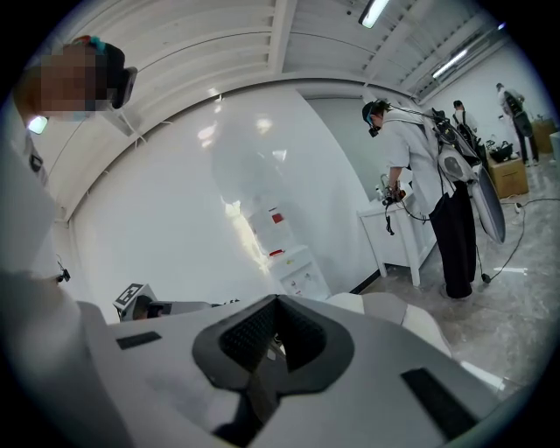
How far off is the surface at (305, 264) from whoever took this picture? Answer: 80.1 centimetres
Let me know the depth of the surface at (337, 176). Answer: 122.9 centimetres
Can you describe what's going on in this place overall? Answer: This is a bright indoor room with white walls, a white beamed ceiling and a shiny grey floor, seen through a fisheye lens. Several people are standing around, and one on the right wears headgear and carries equipment on their back while facing a white table. A dark gripper-like part fills the bottom of the view, and more people and brown boxes can be seen in the background.
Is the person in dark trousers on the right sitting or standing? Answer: That person is standing.
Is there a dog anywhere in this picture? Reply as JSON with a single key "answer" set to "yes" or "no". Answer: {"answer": "no"}
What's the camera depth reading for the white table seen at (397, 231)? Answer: 87.5 centimetres
